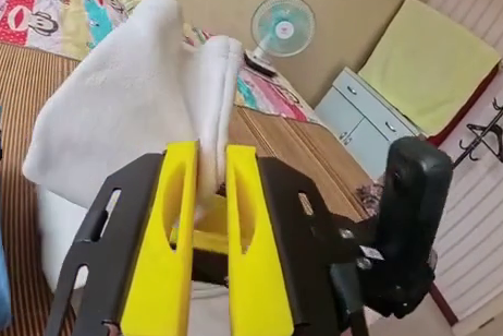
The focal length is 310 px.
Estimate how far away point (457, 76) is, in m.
2.27
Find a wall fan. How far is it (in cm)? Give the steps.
Pixel: (282, 26)
Edges: (252, 30), (311, 42)
Apparent size = sqrt((311 - 252)**2 + (42 - 30)**2) = 60 px
Physical size ~ 41.7 cm
Depth = focal length * physical size / apparent size = 310 * 41.7 / 60 = 215.4 cm
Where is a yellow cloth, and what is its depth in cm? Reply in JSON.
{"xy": [427, 66], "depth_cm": 248.1}
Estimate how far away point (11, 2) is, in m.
1.04
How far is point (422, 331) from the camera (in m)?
2.14
